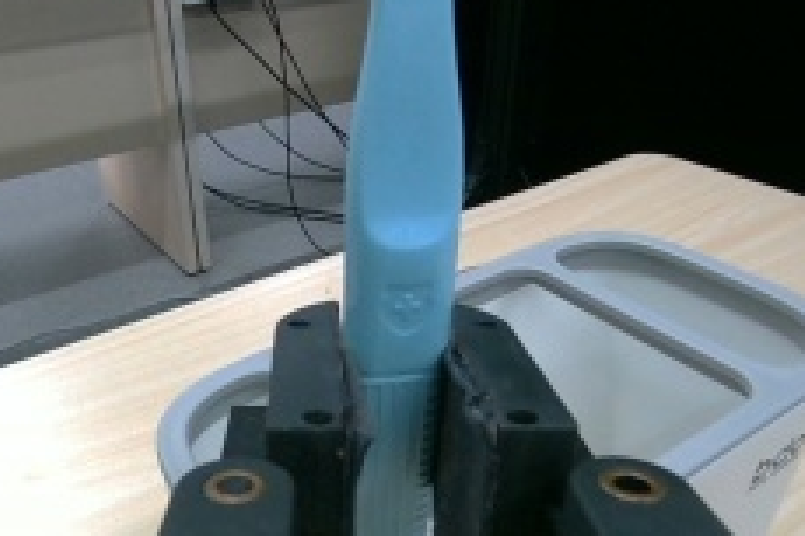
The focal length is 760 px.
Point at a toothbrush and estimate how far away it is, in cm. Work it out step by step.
Position in the image: (404, 159)
Edges: (349, 250), (457, 253)
Size in pixels = √((457 − 349)² + (253 − 250)²) = 108 px
True size ≈ 1.2 cm
Depth = focal length × true size / size in pixels = 760 × 1.2 / 108 = 8.4 cm
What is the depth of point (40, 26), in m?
1.32
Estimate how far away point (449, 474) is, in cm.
8.8
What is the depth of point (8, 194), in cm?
225.6
